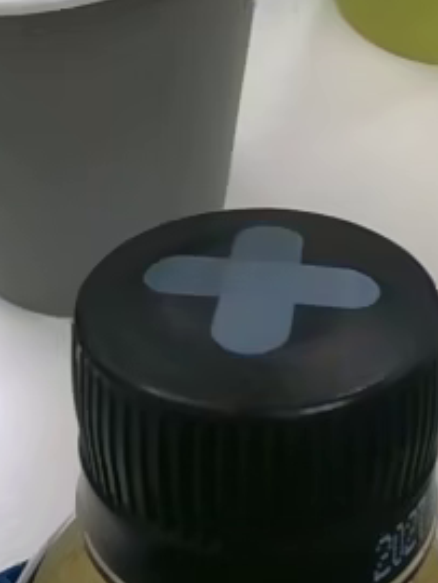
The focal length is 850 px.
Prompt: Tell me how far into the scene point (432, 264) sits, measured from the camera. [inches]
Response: Looks like 19.2 inches.

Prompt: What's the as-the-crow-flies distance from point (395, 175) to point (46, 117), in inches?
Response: I get 10.6 inches.

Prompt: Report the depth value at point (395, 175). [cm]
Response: 52.4 centimetres, roughly.

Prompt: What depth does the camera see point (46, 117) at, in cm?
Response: 31.8 centimetres.

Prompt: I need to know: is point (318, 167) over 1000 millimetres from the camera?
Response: No

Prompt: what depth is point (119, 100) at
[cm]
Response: That's 32.0 centimetres.

